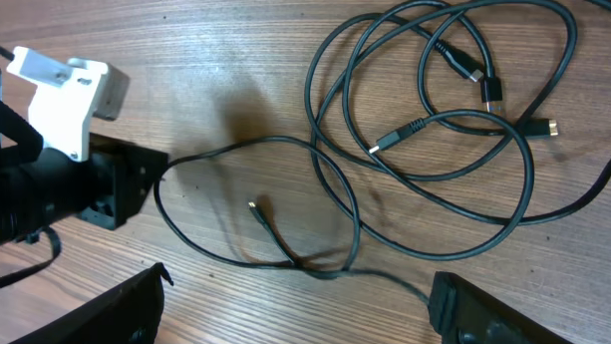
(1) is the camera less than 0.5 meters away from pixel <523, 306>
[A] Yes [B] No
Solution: [A] Yes
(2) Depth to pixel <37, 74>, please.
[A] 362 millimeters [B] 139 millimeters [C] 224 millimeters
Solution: [C] 224 millimeters
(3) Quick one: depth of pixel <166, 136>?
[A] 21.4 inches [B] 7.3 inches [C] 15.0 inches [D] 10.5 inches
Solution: [C] 15.0 inches
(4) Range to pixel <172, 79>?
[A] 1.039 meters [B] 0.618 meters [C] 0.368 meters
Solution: [C] 0.368 meters
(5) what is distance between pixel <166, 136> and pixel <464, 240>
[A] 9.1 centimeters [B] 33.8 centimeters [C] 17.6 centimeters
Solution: [B] 33.8 centimeters
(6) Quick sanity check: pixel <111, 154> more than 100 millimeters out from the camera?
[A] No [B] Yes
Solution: [B] Yes
